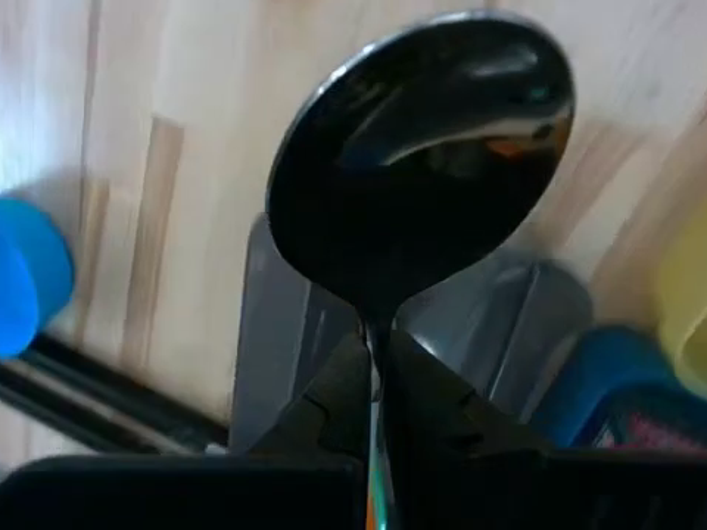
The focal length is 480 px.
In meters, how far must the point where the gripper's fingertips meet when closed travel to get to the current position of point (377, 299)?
0.01

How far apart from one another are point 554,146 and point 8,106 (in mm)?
352

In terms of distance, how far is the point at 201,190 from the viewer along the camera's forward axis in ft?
0.96

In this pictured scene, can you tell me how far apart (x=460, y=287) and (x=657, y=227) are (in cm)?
9.9

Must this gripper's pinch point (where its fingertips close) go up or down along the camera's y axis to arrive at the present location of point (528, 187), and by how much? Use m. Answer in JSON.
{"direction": "up", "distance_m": 0.036}

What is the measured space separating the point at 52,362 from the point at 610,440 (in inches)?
15.01

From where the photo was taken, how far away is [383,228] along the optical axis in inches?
3.86

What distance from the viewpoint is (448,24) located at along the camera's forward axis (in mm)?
82

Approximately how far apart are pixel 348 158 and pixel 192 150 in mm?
223

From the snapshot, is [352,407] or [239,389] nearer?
[352,407]

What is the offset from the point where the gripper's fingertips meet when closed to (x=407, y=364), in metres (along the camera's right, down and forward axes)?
(0.006, -0.002, -0.023)

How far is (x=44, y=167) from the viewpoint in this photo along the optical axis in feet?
1.03

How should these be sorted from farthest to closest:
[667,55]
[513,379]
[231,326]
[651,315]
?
[231,326] → [513,379] → [651,315] → [667,55]

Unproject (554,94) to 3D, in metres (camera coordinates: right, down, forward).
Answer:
(0.036, -0.031, 0.089)

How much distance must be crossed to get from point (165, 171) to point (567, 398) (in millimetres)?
263

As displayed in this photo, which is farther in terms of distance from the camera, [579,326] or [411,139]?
[579,326]

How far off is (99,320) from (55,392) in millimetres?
86

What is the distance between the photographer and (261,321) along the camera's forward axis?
0.23 m

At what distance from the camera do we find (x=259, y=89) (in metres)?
0.26

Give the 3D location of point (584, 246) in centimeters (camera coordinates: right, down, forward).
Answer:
(11.8, -0.9, 25.2)

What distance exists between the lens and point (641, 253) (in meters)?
0.25

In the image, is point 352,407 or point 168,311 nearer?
point 352,407

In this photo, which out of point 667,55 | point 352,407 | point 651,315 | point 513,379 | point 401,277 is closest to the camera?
point 352,407

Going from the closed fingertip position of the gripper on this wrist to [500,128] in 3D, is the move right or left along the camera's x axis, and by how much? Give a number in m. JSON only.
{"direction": "right", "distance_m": 0.024}

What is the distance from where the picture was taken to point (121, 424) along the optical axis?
0.37 metres

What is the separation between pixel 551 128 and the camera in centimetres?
9.3

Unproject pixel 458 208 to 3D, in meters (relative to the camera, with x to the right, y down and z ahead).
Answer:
(0.021, -0.011, 0.098)
